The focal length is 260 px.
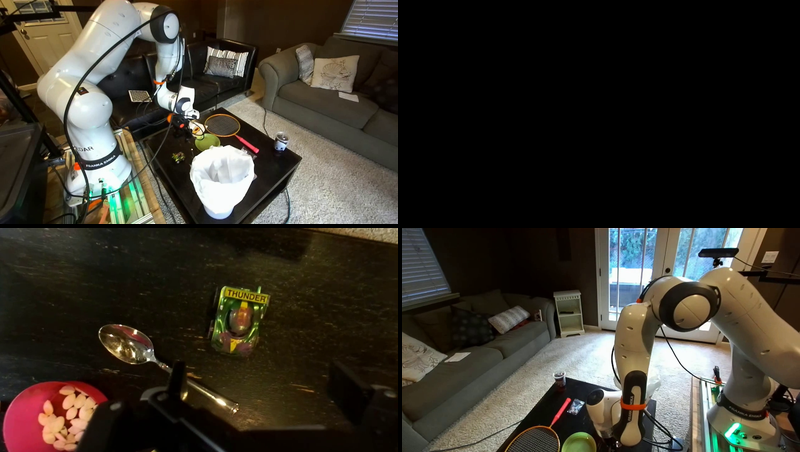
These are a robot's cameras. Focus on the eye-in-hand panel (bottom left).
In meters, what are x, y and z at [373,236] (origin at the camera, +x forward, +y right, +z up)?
(0.692, 0.477, 0.283)

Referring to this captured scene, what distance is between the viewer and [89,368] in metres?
0.34

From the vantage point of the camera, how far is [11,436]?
1.016 ft

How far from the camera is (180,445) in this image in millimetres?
97

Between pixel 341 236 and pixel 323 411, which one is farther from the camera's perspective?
pixel 323 411

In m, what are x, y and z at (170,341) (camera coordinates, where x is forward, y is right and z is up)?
(0.333, -0.036, -0.002)

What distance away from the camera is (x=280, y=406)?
1.109ft

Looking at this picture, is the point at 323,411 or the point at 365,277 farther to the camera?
the point at 323,411

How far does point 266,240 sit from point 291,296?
0.07 m

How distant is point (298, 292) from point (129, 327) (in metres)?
0.21

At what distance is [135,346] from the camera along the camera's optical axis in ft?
1.04

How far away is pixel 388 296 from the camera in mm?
314

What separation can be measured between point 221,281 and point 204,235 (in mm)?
59

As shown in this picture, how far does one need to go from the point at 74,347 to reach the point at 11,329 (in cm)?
8.1

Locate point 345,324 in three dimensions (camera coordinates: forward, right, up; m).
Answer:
(0.321, 0.184, 0.020)

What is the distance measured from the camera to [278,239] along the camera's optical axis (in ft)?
1.02

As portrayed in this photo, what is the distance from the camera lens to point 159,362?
13.08 inches

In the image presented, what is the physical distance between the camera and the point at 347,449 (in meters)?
0.07

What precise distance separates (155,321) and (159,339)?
2.3 cm

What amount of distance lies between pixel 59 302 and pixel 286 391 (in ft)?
1.02
